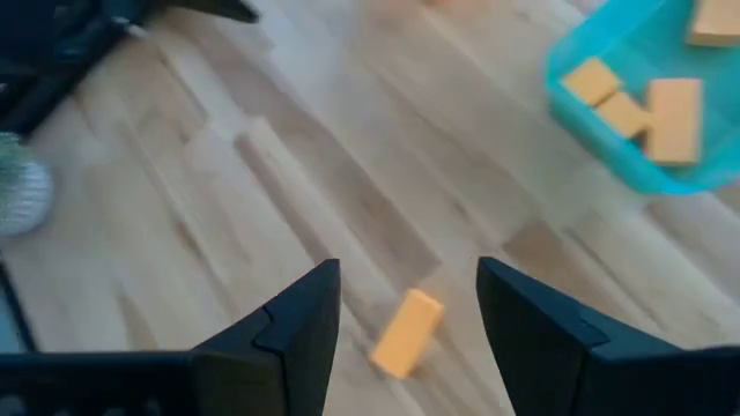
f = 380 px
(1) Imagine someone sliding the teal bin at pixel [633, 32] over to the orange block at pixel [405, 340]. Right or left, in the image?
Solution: left
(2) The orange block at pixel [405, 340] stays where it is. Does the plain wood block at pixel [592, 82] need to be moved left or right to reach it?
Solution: left
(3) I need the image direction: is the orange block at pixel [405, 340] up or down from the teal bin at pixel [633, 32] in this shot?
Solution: down
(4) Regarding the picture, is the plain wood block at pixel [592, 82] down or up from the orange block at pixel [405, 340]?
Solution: up
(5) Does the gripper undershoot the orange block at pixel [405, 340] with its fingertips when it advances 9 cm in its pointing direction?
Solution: yes
